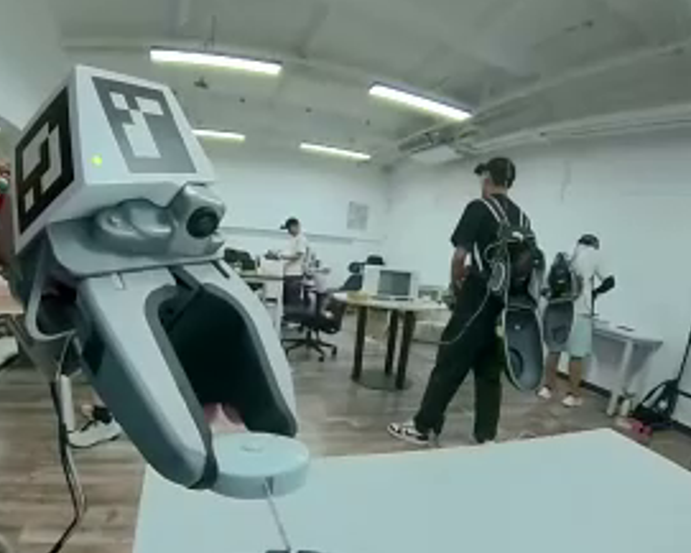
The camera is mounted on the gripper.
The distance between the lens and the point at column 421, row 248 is 6.435 metres.
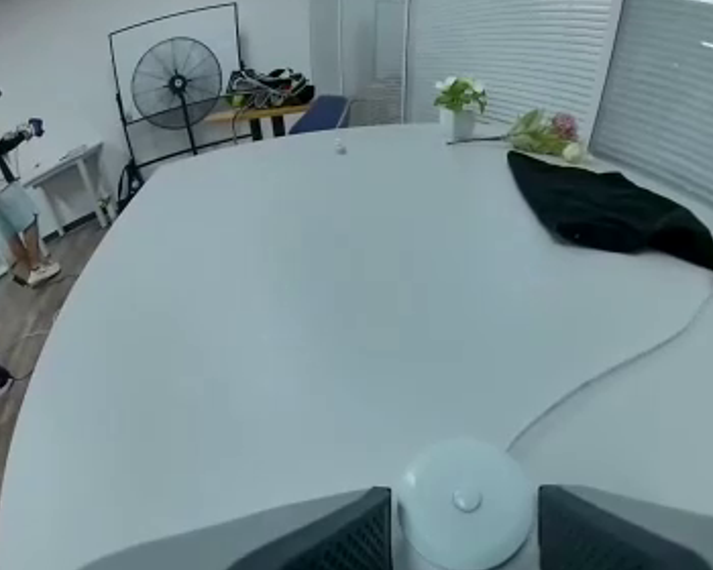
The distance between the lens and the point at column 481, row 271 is 0.235 metres.
